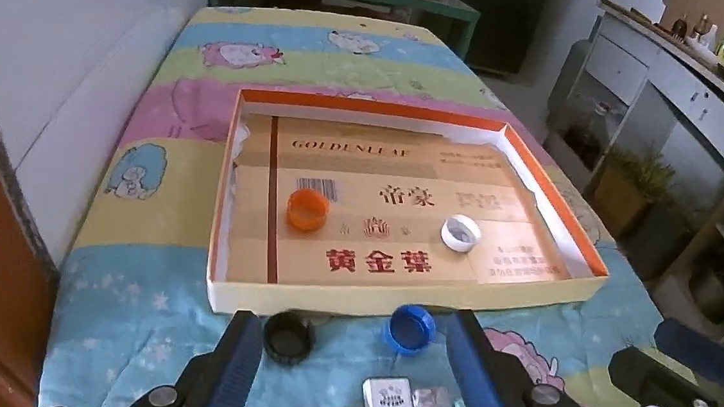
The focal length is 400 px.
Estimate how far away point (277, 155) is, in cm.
34.2
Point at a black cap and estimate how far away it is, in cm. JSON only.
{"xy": [288, 333], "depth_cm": 21.8}
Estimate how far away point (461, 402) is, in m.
0.19
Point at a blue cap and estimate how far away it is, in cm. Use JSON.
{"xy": [409, 330], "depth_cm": 23.7}
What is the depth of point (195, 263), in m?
0.24
